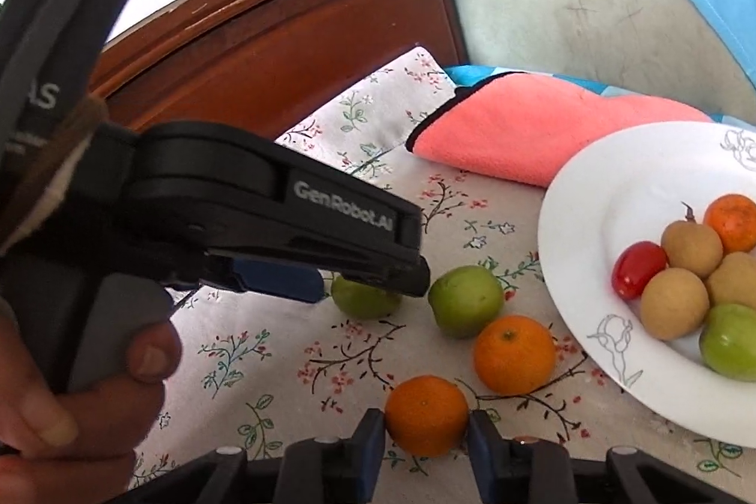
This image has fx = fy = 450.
Edge to edge, how wide is the fruit at [514, 354] in metres? Leave out the unit. -> 0.032
Could you check which is nearer to the camera, the fruit at [514, 354] or the orange at [424, 414]? -> orange
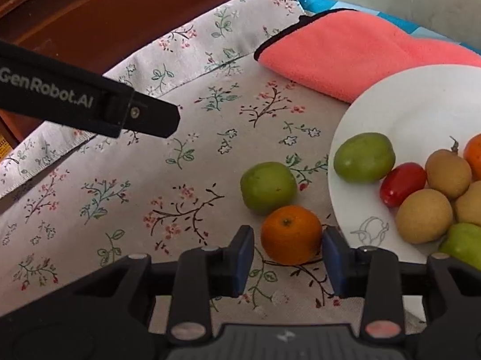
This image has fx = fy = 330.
Could you check which is nearer to the camera, the white plate or the fruit at [364, 159]? -> fruit
